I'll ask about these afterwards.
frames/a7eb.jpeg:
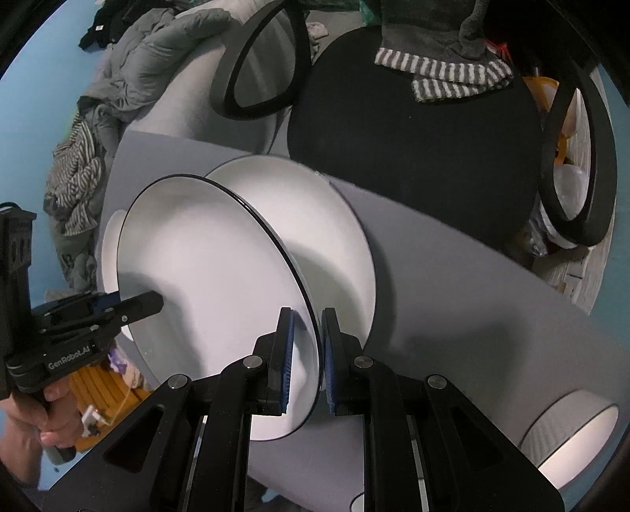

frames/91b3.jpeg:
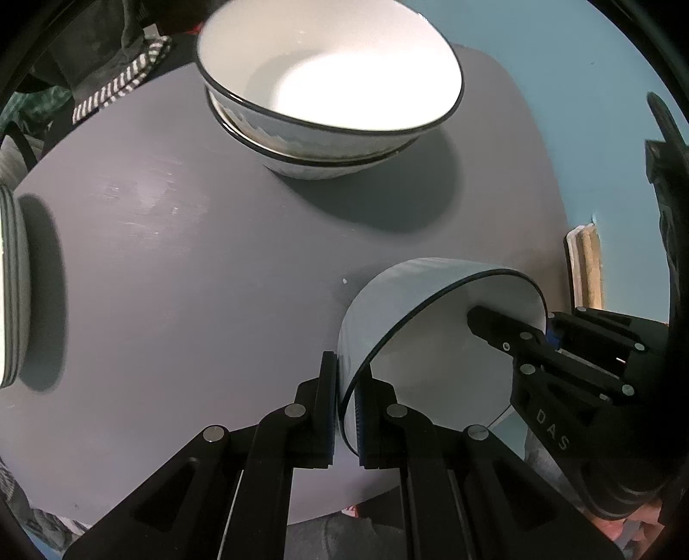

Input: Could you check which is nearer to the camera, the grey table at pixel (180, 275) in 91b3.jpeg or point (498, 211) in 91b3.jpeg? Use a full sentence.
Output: Out of the grey table at pixel (180, 275) in 91b3.jpeg and point (498, 211) in 91b3.jpeg, closest to the camera is the grey table at pixel (180, 275) in 91b3.jpeg.
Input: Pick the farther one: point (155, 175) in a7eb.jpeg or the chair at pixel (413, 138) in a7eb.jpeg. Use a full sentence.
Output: Comparing how far point (155, 175) in a7eb.jpeg and the chair at pixel (413, 138) in a7eb.jpeg are from the camera, the farther is the chair at pixel (413, 138) in a7eb.jpeg.
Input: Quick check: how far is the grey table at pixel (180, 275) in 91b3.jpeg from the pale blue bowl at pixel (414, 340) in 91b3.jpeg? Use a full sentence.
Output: A straight line from the grey table at pixel (180, 275) in 91b3.jpeg to the pale blue bowl at pixel (414, 340) in 91b3.jpeg would be 137 mm long.
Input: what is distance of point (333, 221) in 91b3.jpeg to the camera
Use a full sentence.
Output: Relative to the camera, point (333, 221) in 91b3.jpeg sits at a depth of 145 mm.
